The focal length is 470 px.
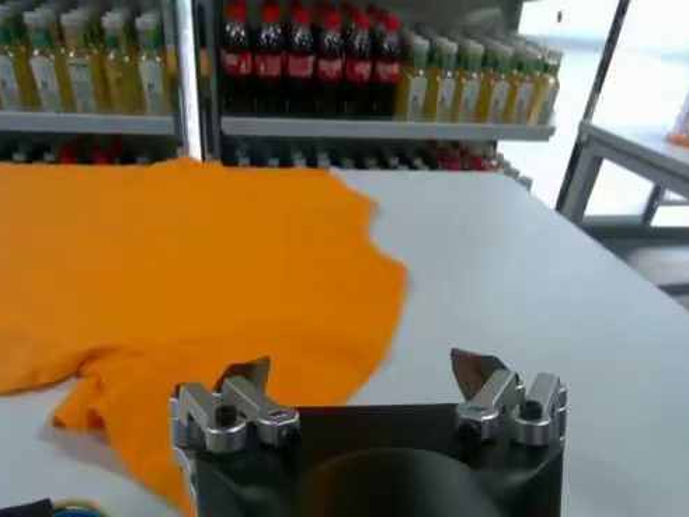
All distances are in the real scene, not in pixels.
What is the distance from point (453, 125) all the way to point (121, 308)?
1.016 metres

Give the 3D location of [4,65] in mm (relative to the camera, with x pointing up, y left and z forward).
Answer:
(400, 704, 972)

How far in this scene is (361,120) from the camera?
1152mm

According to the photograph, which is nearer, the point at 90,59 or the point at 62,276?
the point at 62,276

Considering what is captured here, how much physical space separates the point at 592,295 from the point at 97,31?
1122 millimetres

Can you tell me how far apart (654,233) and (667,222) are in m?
0.089

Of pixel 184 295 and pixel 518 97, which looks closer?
pixel 184 295

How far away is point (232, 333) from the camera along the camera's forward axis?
1.148ft

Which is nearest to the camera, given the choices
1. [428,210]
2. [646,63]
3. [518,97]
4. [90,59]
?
[428,210]

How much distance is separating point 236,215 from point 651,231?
8.357 feet

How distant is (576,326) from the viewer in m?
0.393

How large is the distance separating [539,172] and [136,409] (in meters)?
1.941

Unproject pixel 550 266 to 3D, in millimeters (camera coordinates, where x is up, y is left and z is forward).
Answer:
(-8, -214, 478)

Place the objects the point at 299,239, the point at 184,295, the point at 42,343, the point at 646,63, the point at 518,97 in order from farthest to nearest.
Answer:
the point at 646,63 > the point at 518,97 > the point at 299,239 > the point at 184,295 > the point at 42,343

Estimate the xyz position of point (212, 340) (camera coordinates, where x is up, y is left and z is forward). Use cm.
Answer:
(-6.0, 9.7, 34.2)

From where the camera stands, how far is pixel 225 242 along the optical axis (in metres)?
0.464

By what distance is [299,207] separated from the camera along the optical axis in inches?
21.32

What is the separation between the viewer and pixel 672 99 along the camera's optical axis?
200.5 cm

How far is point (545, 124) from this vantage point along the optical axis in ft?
4.147

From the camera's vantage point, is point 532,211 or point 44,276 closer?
point 44,276

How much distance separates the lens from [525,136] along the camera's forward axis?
1263mm

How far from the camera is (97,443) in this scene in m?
0.266

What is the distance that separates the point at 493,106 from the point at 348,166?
0.412 meters
